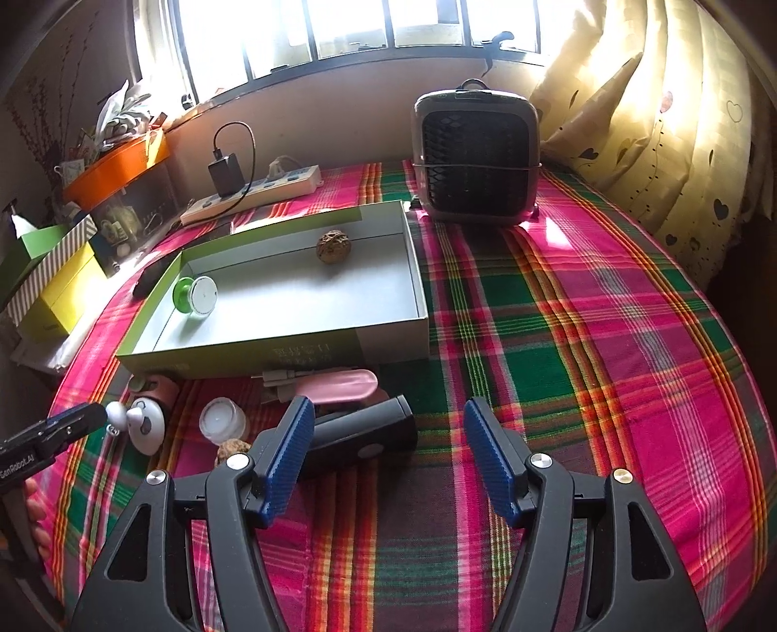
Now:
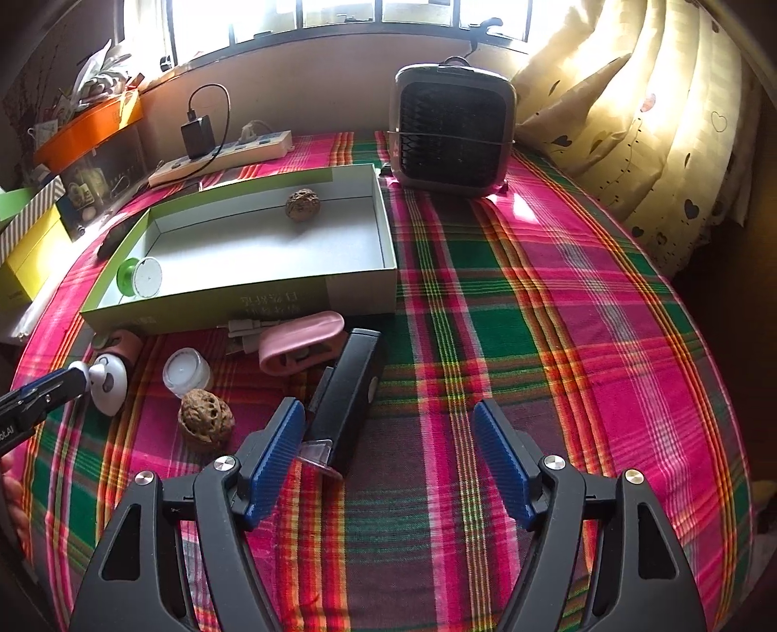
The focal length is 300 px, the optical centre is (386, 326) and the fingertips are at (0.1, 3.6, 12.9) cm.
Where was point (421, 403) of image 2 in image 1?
[455, 452]
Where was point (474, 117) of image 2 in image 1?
[497, 144]
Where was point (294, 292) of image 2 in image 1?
[326, 344]
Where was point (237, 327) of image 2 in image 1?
[272, 377]
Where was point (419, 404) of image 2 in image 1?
[452, 454]
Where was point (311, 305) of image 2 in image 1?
[344, 354]
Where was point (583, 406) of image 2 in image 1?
[619, 446]
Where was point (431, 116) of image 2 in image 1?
[454, 146]
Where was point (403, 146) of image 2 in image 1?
[430, 179]
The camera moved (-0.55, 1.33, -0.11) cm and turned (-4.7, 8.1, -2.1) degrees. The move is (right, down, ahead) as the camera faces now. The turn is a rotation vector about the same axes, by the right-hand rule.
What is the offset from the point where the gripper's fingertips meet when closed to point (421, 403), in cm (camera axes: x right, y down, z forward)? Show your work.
Match in image 1: (455, 452)
Lens distortion: too large to triangulate
Depth ≈ 14.3 cm
Right of the camera ≈ 1.8 cm
Down from the camera ≈ 3.8 cm
From the fingertips = (right, down, depth) − fingertips = (1.8, 3.8, 14.3) − (0.1, 3.6, 12.9) = (1.7, 0.2, 1.4) cm
If I closed now, would that point be between the fingertips? maybe
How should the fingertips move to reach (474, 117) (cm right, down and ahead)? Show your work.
Match in image 1: (497, 144)
Lens distortion: too large to triangulate
Depth ≈ 20.5 cm
Right of the camera ≈ 7.6 cm
Down from the camera ≈ -18.0 cm
From the fingertips = (right, down, depth) − fingertips = (7.6, -18.0, 20.5) − (0.1, 3.6, 12.9) = (7.5, -21.6, 7.6) cm
If I closed now, would that point be between the fingertips? no
